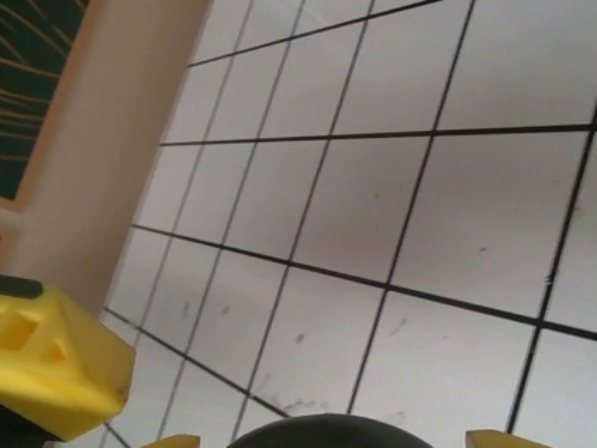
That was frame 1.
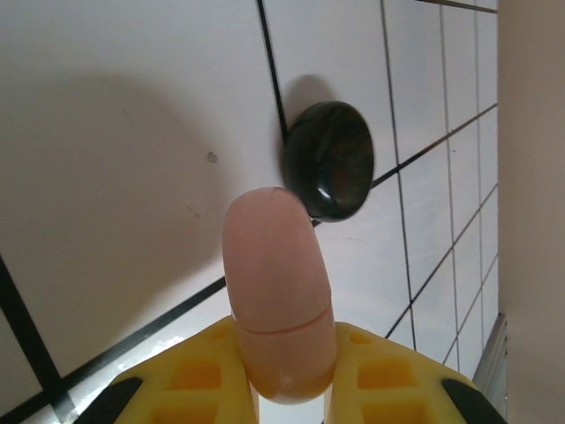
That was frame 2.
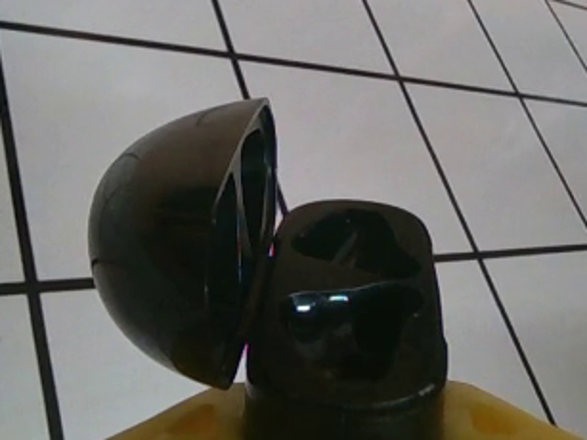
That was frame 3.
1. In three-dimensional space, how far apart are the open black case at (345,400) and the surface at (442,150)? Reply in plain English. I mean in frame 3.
Somewhere around 12.4 in.
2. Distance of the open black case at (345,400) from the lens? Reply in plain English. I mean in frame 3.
2.7 in or so.
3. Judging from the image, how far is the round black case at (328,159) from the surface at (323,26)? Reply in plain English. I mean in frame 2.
Roughly 2.6 in in a straight line.
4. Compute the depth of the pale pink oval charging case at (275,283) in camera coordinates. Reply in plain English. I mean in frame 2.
Estimated at 2.5 in.
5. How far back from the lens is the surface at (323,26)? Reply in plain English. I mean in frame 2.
6.0 in from the camera.
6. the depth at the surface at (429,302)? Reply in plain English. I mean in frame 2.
11.0 in.
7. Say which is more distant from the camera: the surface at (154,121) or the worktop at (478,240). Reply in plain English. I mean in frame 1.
The surface at (154,121), I'd say.
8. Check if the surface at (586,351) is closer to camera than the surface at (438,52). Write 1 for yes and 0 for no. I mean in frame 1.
1
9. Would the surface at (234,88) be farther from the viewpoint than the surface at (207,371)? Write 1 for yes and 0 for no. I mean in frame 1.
1
